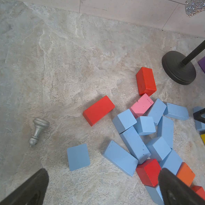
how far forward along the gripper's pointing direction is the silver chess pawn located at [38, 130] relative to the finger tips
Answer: about 0.081m
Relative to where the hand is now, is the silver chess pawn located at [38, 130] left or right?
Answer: left
